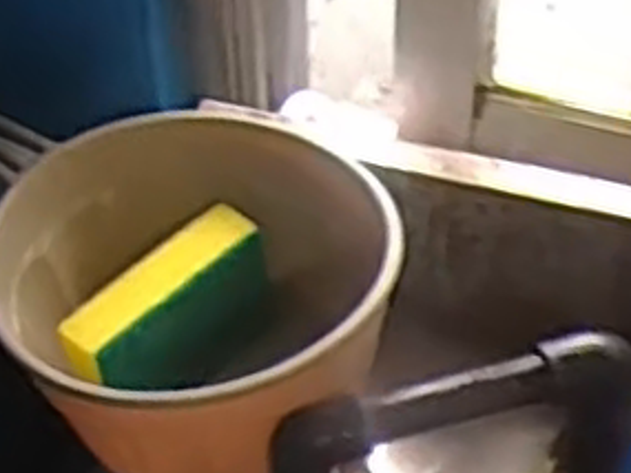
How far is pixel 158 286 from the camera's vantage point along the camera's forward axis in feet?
2.01

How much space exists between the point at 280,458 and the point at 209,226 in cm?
12.3

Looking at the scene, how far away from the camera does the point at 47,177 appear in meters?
0.63

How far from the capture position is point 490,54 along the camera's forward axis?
75.1 cm

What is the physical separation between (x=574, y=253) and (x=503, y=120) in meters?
0.16

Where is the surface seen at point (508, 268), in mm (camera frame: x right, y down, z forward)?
(86, 15, 641)

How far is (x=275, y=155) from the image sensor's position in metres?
0.66

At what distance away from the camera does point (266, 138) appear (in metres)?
0.66

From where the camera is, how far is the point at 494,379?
22.31 inches

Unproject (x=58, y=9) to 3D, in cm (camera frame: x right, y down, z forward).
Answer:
(-12.8, -11.2, 68.9)

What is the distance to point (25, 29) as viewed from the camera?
2.270ft

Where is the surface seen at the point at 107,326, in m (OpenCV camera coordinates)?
(-0.091, 0.039, 0.604)

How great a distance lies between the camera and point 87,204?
2.116ft

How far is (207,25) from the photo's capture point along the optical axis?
684 mm
